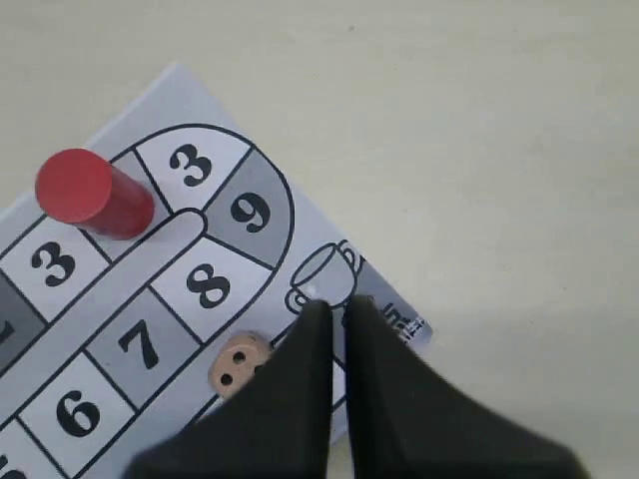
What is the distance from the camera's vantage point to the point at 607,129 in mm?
276

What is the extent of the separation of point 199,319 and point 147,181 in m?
0.082

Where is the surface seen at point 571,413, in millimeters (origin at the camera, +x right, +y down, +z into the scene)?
(129, 99, 253)

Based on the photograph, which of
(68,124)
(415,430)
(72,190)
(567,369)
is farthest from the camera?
(68,124)

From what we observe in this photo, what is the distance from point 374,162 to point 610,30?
0.511 ft

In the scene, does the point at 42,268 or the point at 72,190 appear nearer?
the point at 72,190

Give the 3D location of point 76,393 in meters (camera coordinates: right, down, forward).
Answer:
(-0.126, 0.091, 0.259)

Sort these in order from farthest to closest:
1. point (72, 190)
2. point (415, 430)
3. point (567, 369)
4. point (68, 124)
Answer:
point (68, 124) → point (567, 369) → point (72, 190) → point (415, 430)

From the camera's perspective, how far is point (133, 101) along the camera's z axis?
0.280 metres

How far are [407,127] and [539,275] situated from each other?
10.7 centimetres

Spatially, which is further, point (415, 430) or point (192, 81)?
point (192, 81)

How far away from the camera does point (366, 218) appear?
270 mm

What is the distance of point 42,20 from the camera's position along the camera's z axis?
28.8 cm

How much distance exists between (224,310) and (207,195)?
0.064 metres

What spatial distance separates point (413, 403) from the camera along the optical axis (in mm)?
70

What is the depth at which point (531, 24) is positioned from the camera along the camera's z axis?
285mm

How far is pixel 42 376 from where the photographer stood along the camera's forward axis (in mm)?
260

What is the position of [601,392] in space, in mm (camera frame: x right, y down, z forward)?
(145, 89, 254)

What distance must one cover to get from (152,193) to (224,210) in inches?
1.61

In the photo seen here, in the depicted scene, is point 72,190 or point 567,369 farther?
point 567,369

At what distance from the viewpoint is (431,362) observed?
0.258 meters

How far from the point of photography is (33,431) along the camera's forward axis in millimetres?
256

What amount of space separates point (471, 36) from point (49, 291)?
27.4 cm
